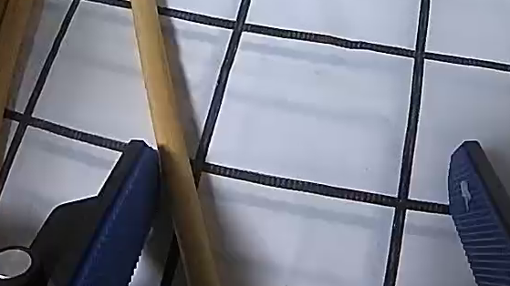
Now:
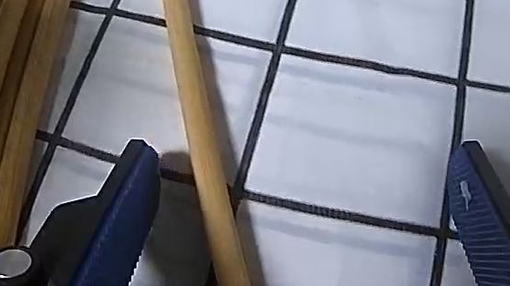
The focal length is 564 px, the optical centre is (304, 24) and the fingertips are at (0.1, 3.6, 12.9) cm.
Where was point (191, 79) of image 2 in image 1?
[155, 57]
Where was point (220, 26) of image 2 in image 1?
[183, 6]
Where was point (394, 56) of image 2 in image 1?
[353, 30]
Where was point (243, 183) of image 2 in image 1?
[204, 156]
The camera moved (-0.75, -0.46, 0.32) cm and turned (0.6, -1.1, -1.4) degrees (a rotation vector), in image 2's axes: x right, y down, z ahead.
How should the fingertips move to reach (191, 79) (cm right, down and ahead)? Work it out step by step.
In image 1: (155, 57)
Lens distortion: too large to triangulate
Depth by eye ≈ 13.4 cm
Right of the camera = (x - centre x) * depth / focal length = (191 - 304) * 13.4 / 564 = -2.7 cm
Down from the camera = (y - centre y) * depth / focal length = (79 - 24) * 13.4 / 564 = 1.3 cm
Offset = (right, down, depth) - fingertips = (-2.7, 1.3, 13.4) - (0.1, 3.6, 12.9) = (-2.8, -2.3, 0.5) cm
Between the fingers? no
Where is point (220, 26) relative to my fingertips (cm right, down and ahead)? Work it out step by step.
In image 1: (183, 6)
Lens distortion: small
Without the rotation = (183, 6) rotated by (-0.6, 1.1, 1.4) degrees = (195, 9)
Shift in x = 195 - 220 = -25 px
Pixels from centre = 195 - 304 = -109 px
Depth = (focal length * move right - pixels from centre * move ahead) / shift = (564 * (-0.75) - (-109) * 0.32) / (-25) = (-423 - (-34.88)) / (-25) = -388.12 / (-25) = 15.5 cm
Right of the camera = (x - centre x) * depth / focal length = (220 - 304) * 15.5 / 564 = -2.3 cm
Down from the camera = (y - centre y) * depth / focal length = (26 - 24) * 15.5 / 564 = 0.1 cm
Offset = (right, down, depth) - fingertips = (-2.3, 0.1, 15.5) - (0.1, 3.6, 12.9) = (-2.4, -3.5, 2.6) cm
Between the fingers? no
